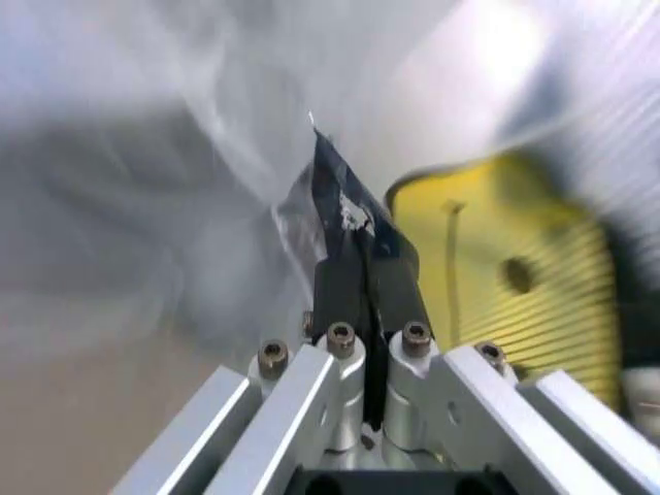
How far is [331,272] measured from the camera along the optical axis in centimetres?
12.0

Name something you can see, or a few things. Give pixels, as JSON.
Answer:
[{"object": "yellow smiley", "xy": [495, 268]}]
